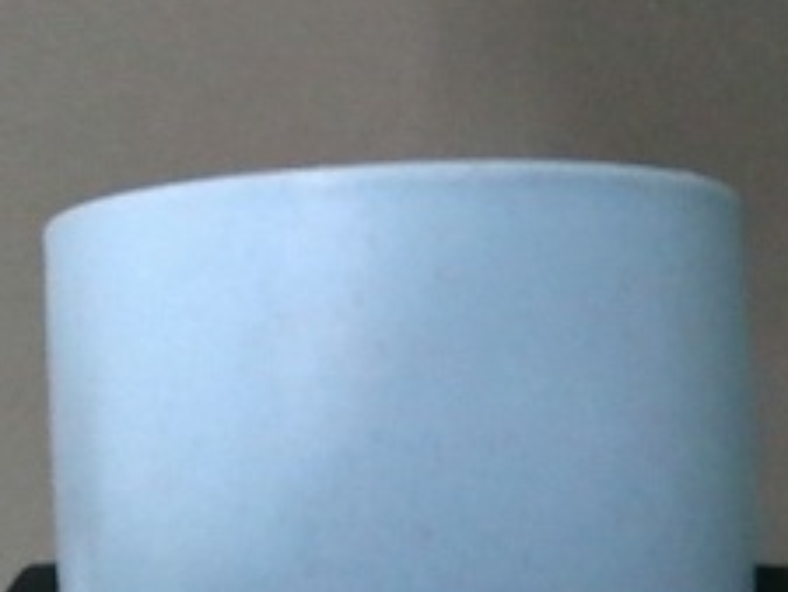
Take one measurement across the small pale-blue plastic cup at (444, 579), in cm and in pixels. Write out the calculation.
True size: about 6.4 cm
Endpoints: (60, 588), (749, 573)
Size in pixels = sqrt((749 - 60)^2 + (588 - 573)^2) = 689 px
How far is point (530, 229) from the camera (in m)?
0.112
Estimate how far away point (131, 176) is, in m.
0.300
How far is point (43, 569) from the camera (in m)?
0.152
